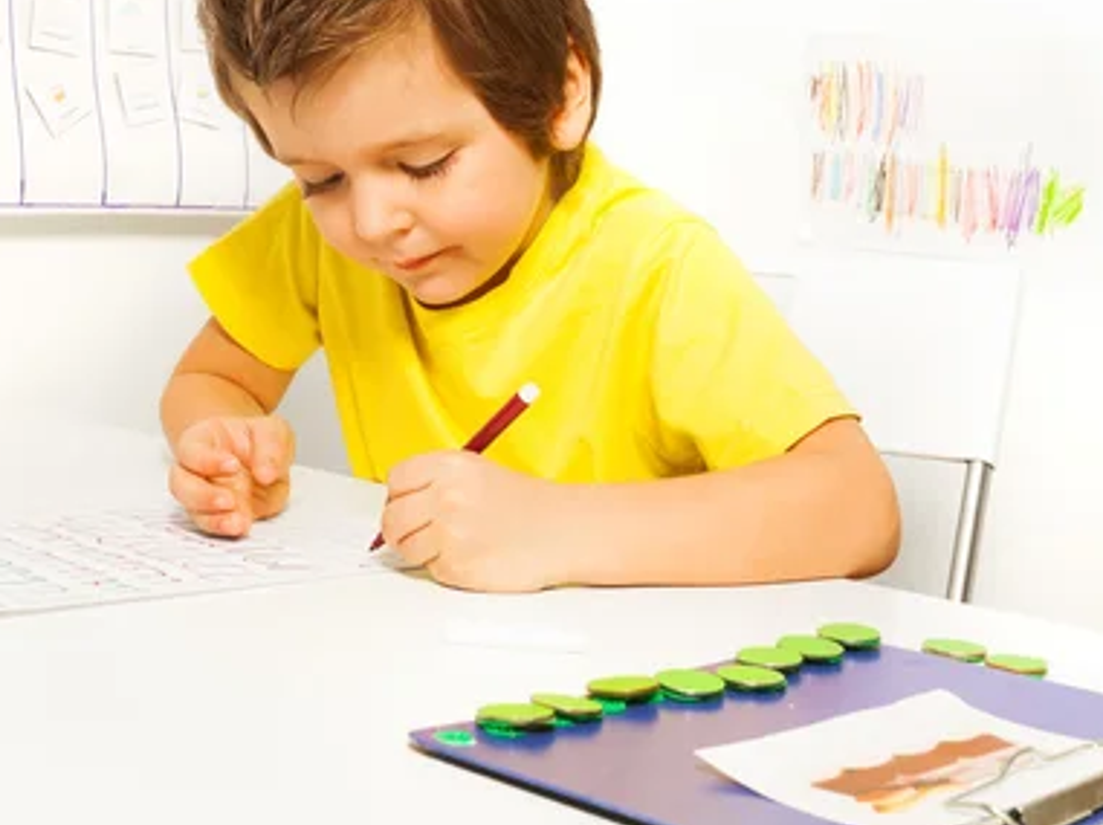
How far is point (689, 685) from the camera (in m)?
0.653
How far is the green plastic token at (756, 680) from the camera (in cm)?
66.7
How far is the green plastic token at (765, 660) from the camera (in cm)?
69.6
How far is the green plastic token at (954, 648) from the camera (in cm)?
73.0
